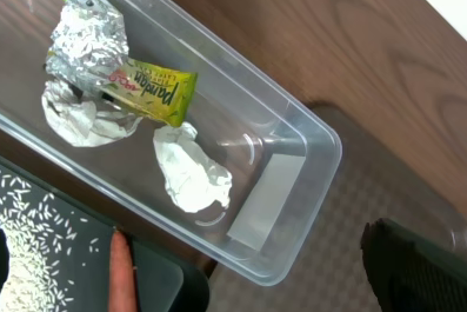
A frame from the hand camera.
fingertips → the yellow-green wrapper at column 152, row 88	23 centimetres
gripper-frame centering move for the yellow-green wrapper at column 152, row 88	left 3 centimetres, then down 6 centimetres
